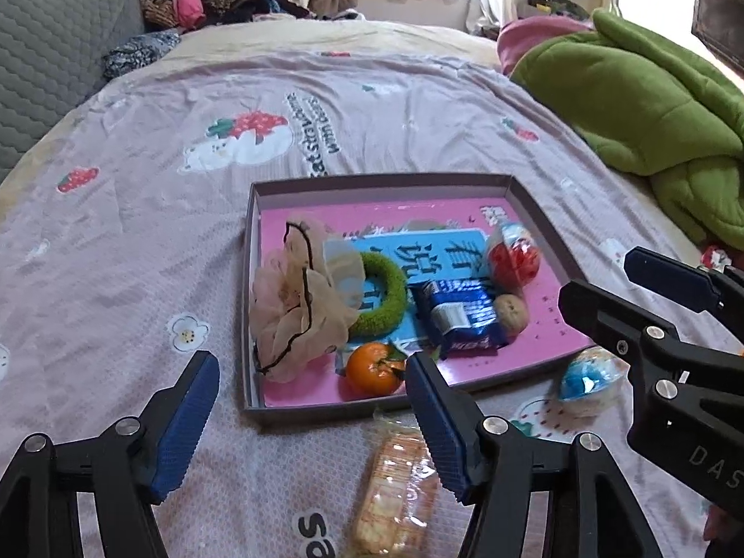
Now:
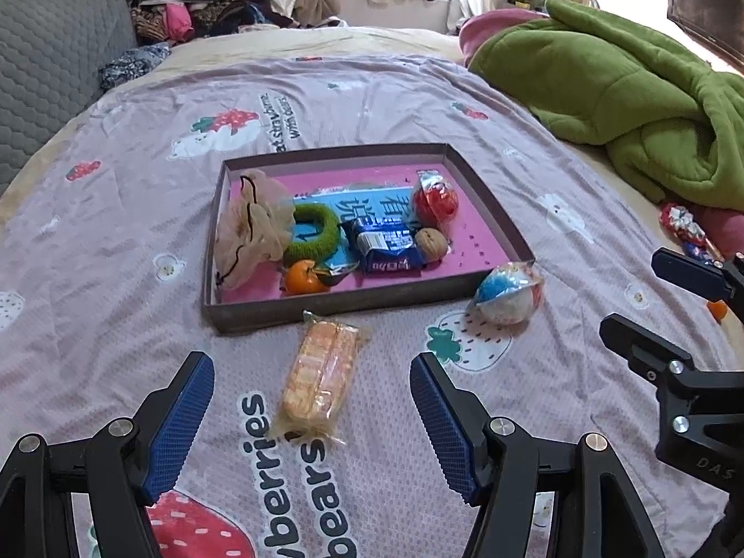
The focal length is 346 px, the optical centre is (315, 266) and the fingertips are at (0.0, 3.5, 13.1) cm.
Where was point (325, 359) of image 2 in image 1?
[406, 485]
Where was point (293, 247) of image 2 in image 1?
[354, 319]
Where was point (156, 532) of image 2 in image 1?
out of view
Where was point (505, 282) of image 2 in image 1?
[596, 376]
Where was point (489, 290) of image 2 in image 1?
[579, 384]
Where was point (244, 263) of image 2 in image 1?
[299, 354]
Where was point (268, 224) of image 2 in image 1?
[332, 301]
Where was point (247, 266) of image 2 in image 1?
[303, 359]
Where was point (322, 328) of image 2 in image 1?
[401, 443]
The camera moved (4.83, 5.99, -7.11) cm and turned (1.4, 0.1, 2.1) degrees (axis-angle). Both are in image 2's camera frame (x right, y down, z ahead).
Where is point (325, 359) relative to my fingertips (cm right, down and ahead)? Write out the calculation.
Same point in image 1: (406, 485)
Lens distortion: too large to triangulate
Depth by eye ~ 22.7 cm
Right of the camera = (x - centre x) * depth / focal length = (325 - 315) * 22.7 / 346 = 0.7 cm
Down from the camera = (y - centre y) * depth / focal length = (359 - 266) * 22.7 / 346 = 6.1 cm
Offset = (right, down, depth) - fingertips = (0.7, 6.1, 22.7) - (0.0, 3.5, 13.1) = (0.7, 2.6, 9.6) cm
If I closed now, would that point be between the fingertips? no
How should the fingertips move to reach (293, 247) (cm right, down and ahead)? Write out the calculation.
Same point in image 1: (354, 319)
Lens distortion: small
With the camera's turn undone = (354, 319) rotated by (-1.4, -0.1, -2.1) degrees = (356, 326)
Shift in y = 326 - 247 = 79 px
Pixels from centre = 326 - 266 = 60 px
Depth = (focal length * move down - pixels from centre * move ahead) / shift = (346 * 5.99 - 60 * (-7.11)) / 79 = (2072.54 - (-426.6)) / 79 = 2499.14 / 79 = 31.6 cm
Right of the camera = (x - centre x) * depth / focal length = (293 - 315) * 31.6 / 346 = -2.0 cm
Down from the camera = (y - centre y) * depth / focal length = (247 - 266) * 31.6 / 346 = -1.7 cm
Offset = (right, down, depth) - fingertips = (-2.0, -1.7, 31.6) - (0.0, 3.5, 13.1) = (-2.0, -5.2, 18.5) cm
If I closed now, would that point be between the fingertips? no
